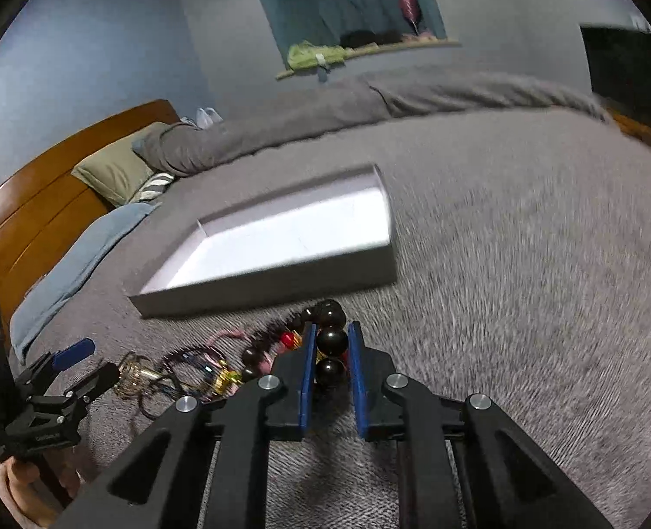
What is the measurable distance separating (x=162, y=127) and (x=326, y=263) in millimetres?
1427

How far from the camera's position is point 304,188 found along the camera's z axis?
35.1 cm

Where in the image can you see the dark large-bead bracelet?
(331,342)

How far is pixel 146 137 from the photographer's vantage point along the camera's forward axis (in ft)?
3.248

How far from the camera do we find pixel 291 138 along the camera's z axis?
792 millimetres

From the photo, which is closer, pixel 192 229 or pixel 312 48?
pixel 192 229

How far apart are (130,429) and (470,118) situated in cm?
80.4

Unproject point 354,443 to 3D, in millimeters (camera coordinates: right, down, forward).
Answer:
(15, 91, 114)

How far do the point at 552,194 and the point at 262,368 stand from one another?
316mm

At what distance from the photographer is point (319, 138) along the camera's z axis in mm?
726

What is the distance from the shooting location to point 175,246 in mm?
349

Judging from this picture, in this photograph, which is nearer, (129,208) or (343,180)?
(343,180)

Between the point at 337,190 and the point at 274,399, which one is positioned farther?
the point at 337,190

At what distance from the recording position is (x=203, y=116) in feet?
5.910

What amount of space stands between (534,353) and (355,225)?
20.6cm

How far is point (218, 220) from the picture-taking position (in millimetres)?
395

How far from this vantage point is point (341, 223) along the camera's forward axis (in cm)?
28.9

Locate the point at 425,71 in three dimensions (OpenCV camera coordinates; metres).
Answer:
(0.473, -0.925, 0.971)
